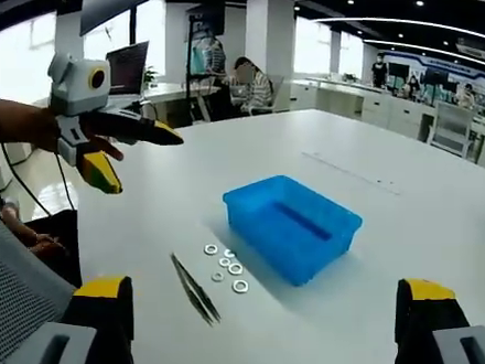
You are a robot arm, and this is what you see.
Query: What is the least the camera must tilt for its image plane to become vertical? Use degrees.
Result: roughly 28°
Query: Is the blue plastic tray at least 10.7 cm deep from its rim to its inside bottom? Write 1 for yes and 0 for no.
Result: 0
